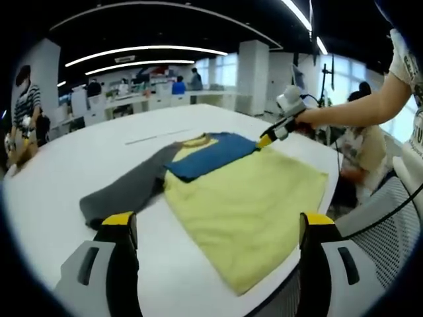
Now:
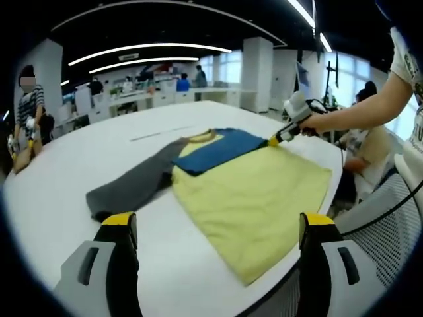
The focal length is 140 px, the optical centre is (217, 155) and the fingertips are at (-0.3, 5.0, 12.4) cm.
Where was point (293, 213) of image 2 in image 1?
[289, 219]
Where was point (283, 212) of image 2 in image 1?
[279, 218]
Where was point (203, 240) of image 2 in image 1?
[195, 248]
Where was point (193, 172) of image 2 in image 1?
[185, 178]
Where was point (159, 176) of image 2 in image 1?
[153, 182]
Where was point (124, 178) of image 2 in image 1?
[118, 184]
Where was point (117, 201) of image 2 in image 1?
[111, 208]
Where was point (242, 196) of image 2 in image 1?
[236, 202]
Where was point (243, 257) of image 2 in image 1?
[236, 264]
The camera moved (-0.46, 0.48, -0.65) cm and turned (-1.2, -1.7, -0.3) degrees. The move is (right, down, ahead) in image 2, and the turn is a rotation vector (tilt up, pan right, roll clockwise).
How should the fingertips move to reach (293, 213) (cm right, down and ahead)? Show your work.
Same point in image 1: (289, 219)
Lens distortion: too large to triangulate
Depth by eye ≈ 21.1 cm
Right of the camera ≈ 13.8 cm
Down from the camera ≈ 10.5 cm
Offset = (right, down, depth) − fingertips = (13.8, 10.5, 21.1) − (-0.3, 5.0, 12.4) = (14.1, 5.5, 8.7) cm
Would closing now pinch that exact spot? no
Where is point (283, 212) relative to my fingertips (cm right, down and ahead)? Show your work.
Same point in image 1: (279, 218)
Lens distortion: too large to triangulate
Depth by eye ≈ 21.7 cm
Right of the camera ≈ 11.9 cm
Down from the camera ≈ 10.1 cm
Offset = (right, down, depth) − fingertips = (11.9, 10.1, 21.7) − (-0.3, 5.0, 12.4) = (12.2, 5.1, 9.3) cm
Would closing now pinch that exact spot? no
